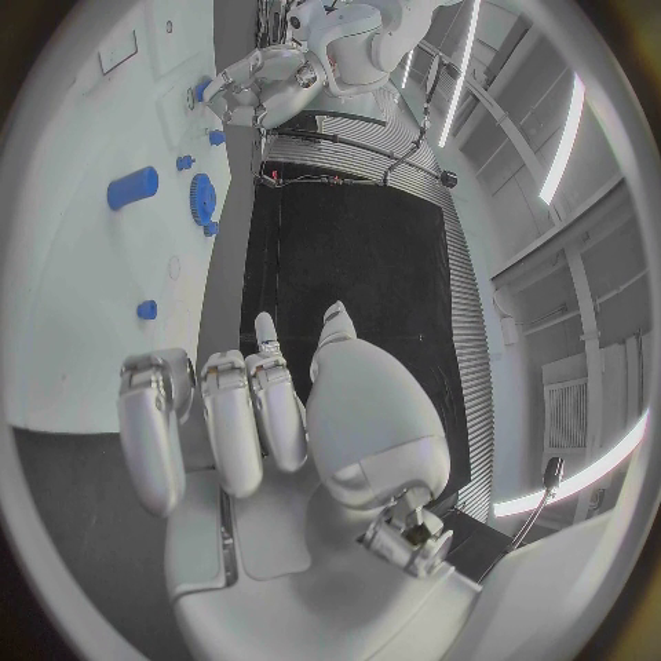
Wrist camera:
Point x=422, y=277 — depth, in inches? 45.3
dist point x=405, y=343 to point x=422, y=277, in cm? 39.7
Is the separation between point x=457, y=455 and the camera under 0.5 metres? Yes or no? no
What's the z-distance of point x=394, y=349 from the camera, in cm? 105.3
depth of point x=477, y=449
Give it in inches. 47.9
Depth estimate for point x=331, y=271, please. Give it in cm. 97.0
